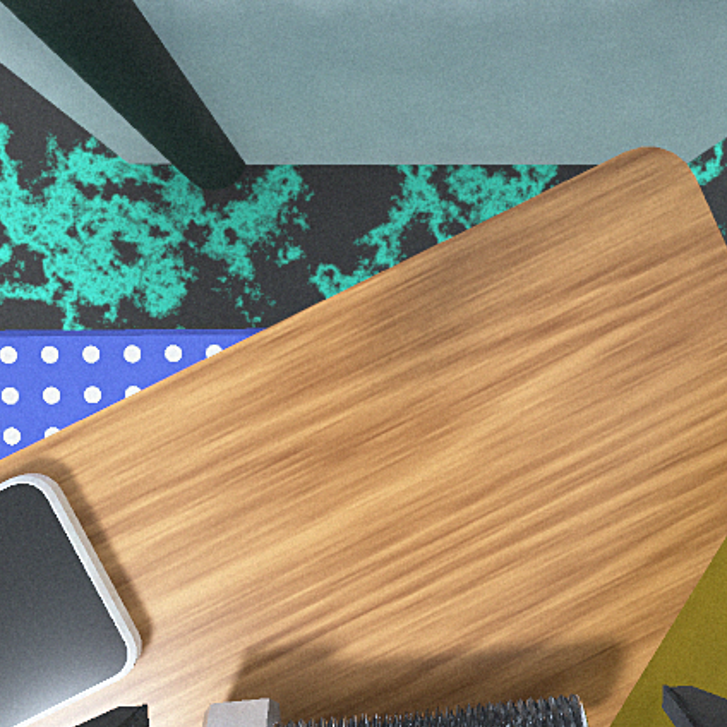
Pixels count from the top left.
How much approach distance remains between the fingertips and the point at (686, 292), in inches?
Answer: 3.5 in
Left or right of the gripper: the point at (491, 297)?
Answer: right
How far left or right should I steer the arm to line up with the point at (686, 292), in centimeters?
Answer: right 9.0 cm
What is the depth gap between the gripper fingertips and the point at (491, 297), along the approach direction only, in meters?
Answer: 0.088 m
